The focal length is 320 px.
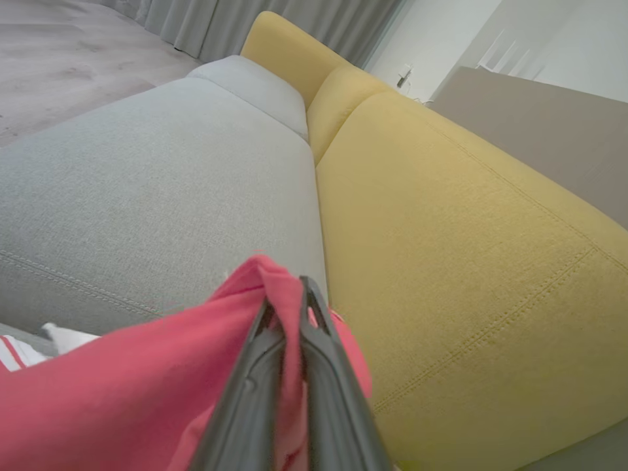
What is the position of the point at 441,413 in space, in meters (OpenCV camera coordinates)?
(0.158, 0.220, 0.393)

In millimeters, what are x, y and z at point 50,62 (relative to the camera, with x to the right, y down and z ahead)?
(-1190, -789, 1393)

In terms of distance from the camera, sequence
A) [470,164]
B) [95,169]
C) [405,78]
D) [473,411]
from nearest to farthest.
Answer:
[473,411] → [95,169] → [470,164] → [405,78]

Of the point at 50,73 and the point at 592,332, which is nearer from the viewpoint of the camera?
the point at 592,332

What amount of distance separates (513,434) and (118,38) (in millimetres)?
2897

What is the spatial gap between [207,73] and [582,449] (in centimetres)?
153.6

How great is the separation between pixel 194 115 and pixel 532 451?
92.3cm

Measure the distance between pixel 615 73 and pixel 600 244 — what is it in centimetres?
107.5

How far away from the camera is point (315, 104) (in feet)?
6.720

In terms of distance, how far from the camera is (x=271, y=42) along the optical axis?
7.253 ft

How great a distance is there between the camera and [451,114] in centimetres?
129.1

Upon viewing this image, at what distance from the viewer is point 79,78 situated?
1426mm

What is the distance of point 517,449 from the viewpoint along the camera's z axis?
43.5cm

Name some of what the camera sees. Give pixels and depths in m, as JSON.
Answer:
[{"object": "white wall", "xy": [589, 40], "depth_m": 1.200}, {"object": "mustard-yellow upholstered backrest", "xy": [458, 229], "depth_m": 0.440}]

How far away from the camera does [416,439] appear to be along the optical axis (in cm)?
42.0

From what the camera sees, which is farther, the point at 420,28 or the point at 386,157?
the point at 420,28

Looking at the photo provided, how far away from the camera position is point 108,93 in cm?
146.9

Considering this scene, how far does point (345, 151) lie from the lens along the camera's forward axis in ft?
3.555
